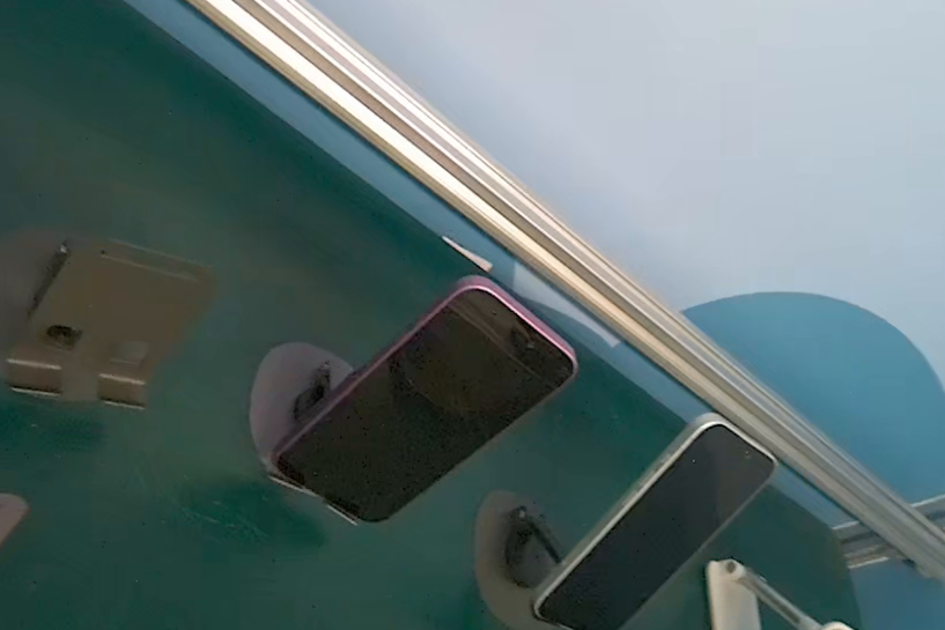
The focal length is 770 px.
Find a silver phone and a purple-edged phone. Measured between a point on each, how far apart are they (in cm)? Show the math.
Silver phone: at (711, 469), depth: about 41.0 cm
Purple-edged phone: at (480, 360), depth: about 33.5 cm
Offset in the image plane: about 14.0 cm
Depth offset = 41.0 - 33.5 = 7.5 cm
Distance = sqrt(offset in the image plane^2 + depth offset^2) = sqrt(14.0^2 + 7.5^2) = 15.9 cm
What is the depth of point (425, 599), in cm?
43.2
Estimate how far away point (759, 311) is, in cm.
62.6
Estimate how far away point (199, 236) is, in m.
0.432
